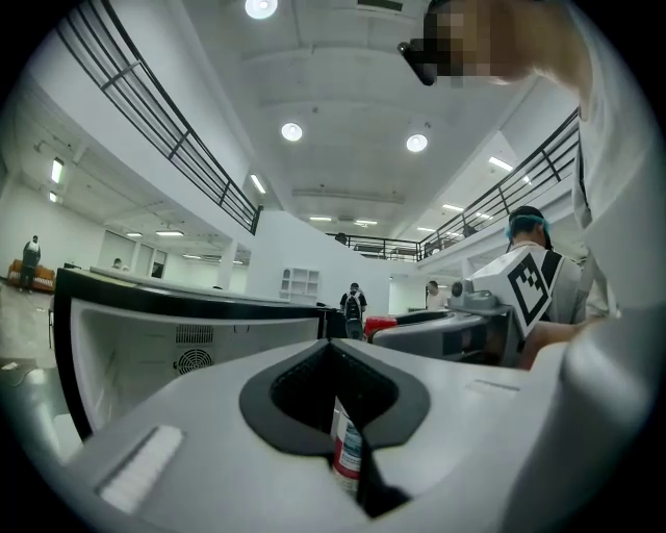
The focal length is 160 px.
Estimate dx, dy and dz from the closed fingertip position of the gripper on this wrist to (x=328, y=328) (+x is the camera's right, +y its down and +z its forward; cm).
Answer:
(-0.7, 8.7, 21.7)

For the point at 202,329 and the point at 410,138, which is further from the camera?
the point at 410,138

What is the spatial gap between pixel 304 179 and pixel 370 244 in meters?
3.830

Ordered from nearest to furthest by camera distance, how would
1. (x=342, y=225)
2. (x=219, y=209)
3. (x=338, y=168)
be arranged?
1. (x=219, y=209)
2. (x=338, y=168)
3. (x=342, y=225)

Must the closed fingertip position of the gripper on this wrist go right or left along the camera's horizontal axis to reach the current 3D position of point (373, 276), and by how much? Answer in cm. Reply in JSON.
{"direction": "right", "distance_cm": 125.1}

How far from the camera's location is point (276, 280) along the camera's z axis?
4.049 m

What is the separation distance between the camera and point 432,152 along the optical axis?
3808 mm

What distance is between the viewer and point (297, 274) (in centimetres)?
407.3

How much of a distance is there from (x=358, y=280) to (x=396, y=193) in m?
4.465

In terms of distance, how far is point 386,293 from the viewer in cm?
417.8

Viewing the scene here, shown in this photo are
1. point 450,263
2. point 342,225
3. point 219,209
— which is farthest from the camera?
point 342,225

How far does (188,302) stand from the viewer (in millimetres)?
141

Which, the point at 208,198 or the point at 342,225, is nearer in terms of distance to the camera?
the point at 208,198

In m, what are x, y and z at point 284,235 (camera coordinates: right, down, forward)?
(-1.250, -0.806, 4.460)

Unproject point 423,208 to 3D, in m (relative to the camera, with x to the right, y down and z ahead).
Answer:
(4.116, -2.371, 6.022)

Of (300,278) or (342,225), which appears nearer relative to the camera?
(300,278)

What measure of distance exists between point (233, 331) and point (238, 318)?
236 mm

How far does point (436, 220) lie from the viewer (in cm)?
701.3

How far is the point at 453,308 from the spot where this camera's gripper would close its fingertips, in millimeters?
150

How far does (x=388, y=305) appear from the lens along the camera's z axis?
13.362ft

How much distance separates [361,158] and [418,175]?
2.226 m

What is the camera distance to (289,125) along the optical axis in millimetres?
3017

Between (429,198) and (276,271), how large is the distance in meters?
6.393

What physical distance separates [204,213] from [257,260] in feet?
6.495

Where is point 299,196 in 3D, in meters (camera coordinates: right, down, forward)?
(-1.335, -3.161, 7.018)

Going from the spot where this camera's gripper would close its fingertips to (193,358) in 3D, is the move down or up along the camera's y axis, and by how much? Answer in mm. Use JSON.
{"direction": "down", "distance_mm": 164}

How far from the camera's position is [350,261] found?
14.111 ft
